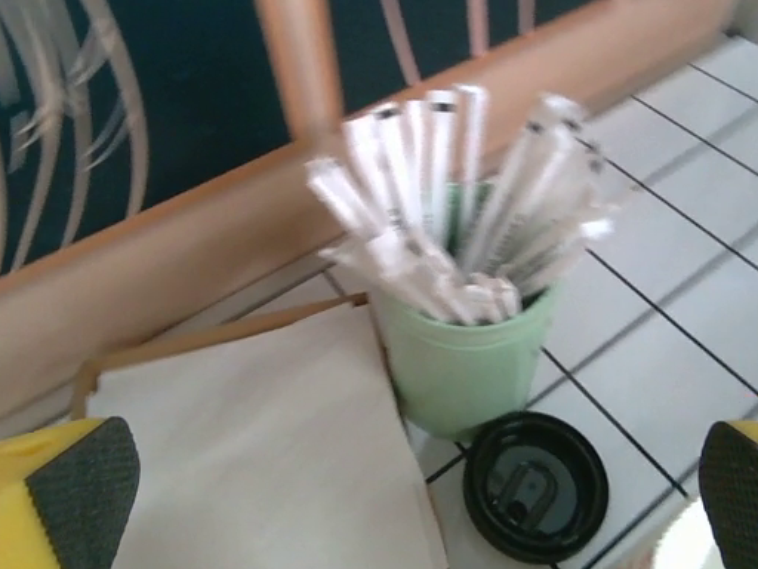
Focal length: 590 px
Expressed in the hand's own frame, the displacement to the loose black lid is 79 mm to the right, 241 mm down and 197 mm forward.
